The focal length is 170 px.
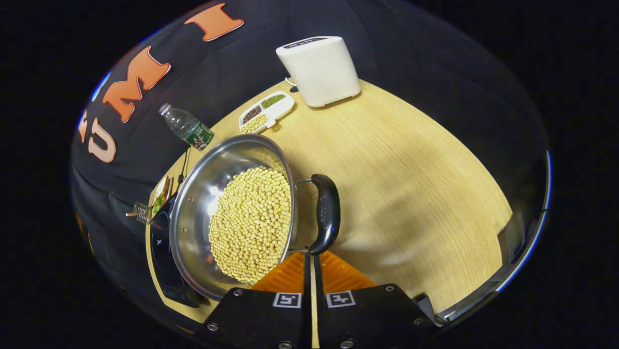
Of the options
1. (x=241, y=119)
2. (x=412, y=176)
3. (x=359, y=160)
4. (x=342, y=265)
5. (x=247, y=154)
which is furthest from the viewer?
(x=241, y=119)

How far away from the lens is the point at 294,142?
0.272m

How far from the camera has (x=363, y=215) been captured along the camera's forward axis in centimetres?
16.7

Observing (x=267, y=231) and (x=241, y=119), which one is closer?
(x=267, y=231)

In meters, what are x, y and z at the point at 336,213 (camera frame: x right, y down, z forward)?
(0.020, 0.032, 0.112)

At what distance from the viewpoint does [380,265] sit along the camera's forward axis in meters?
0.130

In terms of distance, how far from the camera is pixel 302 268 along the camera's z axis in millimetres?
98

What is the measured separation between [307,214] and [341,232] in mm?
49

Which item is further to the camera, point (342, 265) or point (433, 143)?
point (433, 143)

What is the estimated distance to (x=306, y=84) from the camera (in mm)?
241

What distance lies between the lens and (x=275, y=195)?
20.9 cm

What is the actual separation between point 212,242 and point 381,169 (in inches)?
11.50

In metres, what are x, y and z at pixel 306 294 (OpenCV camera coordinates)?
(-0.002, 0.077, 0.068)

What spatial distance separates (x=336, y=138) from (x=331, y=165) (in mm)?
55

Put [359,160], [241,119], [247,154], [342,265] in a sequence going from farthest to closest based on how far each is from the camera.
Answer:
[241,119] → [247,154] → [359,160] → [342,265]

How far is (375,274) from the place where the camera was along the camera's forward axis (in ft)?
0.415

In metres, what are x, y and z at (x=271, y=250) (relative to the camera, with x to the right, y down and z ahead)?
(-0.045, 0.104, 0.172)

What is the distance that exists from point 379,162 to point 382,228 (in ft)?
0.305

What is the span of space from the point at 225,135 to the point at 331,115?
33.0 cm

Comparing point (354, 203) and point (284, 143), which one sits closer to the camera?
point (354, 203)

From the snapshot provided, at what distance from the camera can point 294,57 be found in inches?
7.50

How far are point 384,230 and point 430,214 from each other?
0.186 ft

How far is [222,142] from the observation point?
24.1 cm
